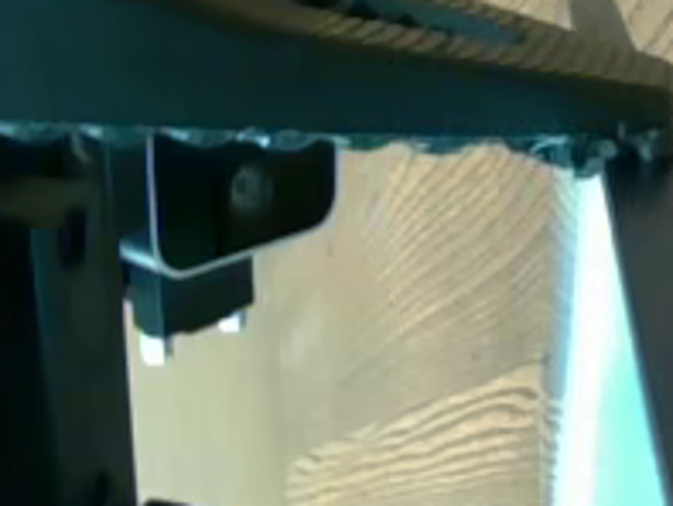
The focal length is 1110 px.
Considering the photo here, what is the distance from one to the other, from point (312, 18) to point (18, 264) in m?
0.066

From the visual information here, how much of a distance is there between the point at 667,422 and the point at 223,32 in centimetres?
4.9

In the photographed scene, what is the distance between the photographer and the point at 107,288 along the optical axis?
164 mm

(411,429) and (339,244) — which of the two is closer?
(411,429)

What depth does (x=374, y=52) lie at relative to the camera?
0.303ft

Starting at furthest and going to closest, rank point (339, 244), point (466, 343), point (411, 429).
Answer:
point (339, 244), point (411, 429), point (466, 343)

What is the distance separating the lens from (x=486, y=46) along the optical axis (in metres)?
0.098

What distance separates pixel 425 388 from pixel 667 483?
486mm

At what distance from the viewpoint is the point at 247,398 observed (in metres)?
0.945

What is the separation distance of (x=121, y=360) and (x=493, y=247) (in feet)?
0.953

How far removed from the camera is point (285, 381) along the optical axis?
867 mm

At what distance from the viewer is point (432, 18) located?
11.1 centimetres

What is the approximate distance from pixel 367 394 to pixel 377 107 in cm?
55.8

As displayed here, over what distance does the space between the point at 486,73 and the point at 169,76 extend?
0.082 feet

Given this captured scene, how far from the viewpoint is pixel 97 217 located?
16.0cm

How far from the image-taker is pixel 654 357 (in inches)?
2.55

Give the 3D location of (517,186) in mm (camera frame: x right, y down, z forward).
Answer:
(69, -25, 419)

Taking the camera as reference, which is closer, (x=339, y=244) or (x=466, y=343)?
(x=466, y=343)

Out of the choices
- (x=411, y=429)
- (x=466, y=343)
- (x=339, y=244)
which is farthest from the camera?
(x=339, y=244)

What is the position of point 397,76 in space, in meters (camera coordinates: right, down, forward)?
(0.005, -0.014, 0.093)

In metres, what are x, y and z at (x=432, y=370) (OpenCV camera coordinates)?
(0.046, 0.055, 0.523)

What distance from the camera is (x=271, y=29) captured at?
0.091 meters
